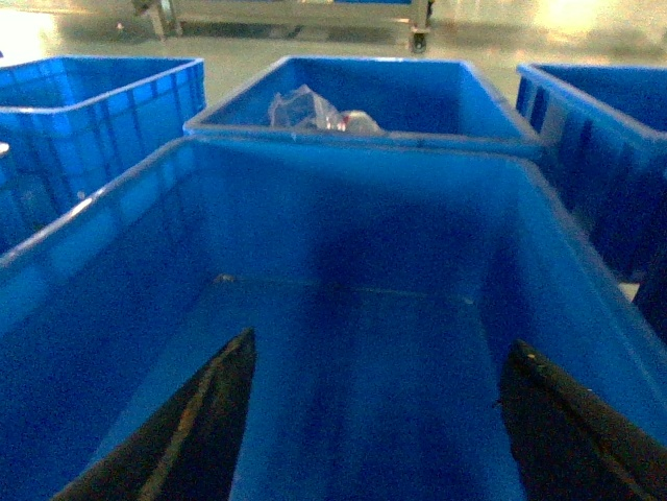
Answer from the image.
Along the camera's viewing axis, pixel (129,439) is 6.9 cm out.
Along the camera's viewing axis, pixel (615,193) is 44.4 cm out.
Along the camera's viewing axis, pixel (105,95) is 54.8 cm out.
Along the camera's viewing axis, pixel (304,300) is 44.0 cm out.
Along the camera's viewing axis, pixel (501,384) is 10.3 cm out.
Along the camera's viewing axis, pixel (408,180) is 39.4 cm out.
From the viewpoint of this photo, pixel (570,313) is 23.2 cm away.
